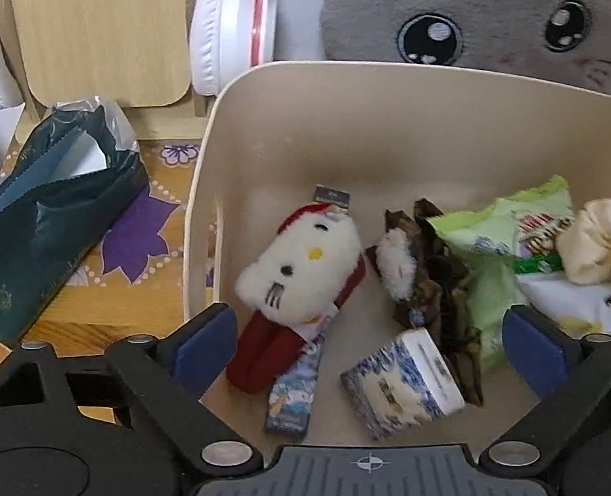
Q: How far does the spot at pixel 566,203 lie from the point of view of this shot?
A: 28.6 centimeters.
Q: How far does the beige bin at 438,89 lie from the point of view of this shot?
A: 26.7 centimeters.
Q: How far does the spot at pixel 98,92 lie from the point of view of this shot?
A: 33.2 centimeters.
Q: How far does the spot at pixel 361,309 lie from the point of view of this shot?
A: 31.1 centimeters.
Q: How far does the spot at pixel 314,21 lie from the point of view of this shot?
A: 35.5 centimeters.
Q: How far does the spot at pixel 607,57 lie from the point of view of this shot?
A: 30.9 centimeters.
